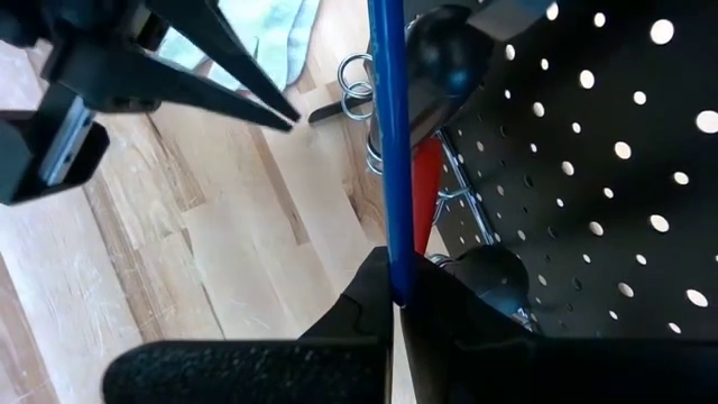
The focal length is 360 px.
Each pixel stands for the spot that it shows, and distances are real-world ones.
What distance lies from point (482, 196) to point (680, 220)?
10.8cm

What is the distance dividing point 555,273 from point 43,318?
359 millimetres

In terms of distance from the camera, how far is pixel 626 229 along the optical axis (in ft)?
0.423

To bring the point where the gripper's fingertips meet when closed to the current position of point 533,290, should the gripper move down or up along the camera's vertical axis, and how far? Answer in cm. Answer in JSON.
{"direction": "down", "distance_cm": 2.9}

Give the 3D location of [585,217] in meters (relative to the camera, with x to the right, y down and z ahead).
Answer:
(0.089, 0.005, 0.145)

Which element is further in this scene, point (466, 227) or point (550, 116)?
point (466, 227)

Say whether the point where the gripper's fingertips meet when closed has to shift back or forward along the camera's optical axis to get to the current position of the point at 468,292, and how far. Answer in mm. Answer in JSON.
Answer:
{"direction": "back", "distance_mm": 34}

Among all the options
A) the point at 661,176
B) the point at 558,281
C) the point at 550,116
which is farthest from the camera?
the point at 558,281

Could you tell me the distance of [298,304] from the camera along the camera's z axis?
0.303 metres

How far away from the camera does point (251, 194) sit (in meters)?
0.308

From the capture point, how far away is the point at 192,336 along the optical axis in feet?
0.949

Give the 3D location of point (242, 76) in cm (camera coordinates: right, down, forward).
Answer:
(-5.4, -5.8, 16.2)

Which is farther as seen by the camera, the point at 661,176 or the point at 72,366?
the point at 72,366

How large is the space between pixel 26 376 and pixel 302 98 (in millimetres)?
304

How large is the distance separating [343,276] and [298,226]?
5.8 centimetres

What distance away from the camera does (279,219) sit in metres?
0.309

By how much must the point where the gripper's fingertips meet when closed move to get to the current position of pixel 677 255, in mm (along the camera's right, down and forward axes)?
(90, -3, 6)

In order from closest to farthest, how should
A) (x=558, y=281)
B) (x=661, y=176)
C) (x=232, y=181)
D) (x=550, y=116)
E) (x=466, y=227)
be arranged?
1. (x=661, y=176)
2. (x=550, y=116)
3. (x=558, y=281)
4. (x=466, y=227)
5. (x=232, y=181)

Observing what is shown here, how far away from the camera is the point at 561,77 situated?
5.07 inches

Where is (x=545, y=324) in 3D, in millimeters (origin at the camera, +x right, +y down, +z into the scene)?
(104, 68, 205)

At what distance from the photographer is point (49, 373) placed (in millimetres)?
273

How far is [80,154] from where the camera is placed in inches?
7.27

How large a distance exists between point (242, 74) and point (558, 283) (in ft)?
0.590

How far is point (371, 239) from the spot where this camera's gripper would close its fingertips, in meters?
0.209

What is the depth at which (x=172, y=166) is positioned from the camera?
0.992 ft

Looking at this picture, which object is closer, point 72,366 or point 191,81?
point 191,81

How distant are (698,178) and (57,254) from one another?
38.4cm
